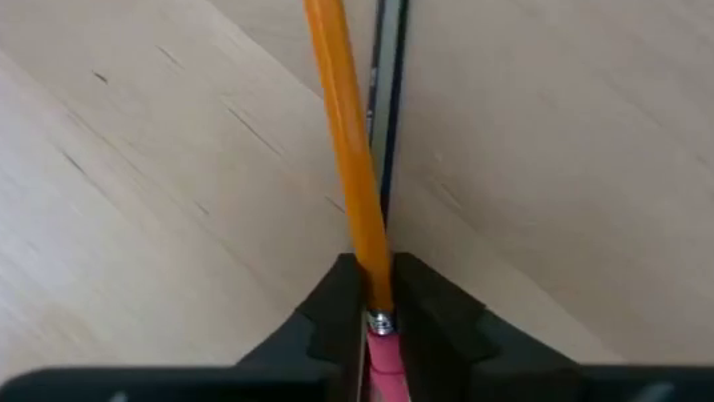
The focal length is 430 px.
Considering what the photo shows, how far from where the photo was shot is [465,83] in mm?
99

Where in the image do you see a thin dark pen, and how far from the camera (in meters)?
[388, 80], 0.098 meters

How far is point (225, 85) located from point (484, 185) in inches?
2.58

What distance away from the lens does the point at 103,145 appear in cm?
10.6

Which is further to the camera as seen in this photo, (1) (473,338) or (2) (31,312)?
(2) (31,312)

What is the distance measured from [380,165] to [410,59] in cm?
2.5

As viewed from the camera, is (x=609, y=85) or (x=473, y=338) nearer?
(x=473, y=338)

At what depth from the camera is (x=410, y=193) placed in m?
0.103

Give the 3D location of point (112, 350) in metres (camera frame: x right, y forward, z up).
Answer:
(-0.067, 0.115, -0.041)

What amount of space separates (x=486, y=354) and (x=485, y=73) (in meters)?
0.063

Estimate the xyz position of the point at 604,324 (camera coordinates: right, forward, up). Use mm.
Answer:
(59, 105, -30)

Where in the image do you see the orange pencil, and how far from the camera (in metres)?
[339, 119], 0.089 metres

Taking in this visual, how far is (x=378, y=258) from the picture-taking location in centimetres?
9.5

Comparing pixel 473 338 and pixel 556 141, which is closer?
pixel 473 338

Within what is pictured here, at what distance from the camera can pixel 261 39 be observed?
10.0cm

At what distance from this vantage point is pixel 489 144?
0.329 feet

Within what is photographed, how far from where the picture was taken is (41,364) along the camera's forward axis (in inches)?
4.62

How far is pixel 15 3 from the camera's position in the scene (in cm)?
10.2

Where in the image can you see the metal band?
(381,322)

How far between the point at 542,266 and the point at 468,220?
0.021 m
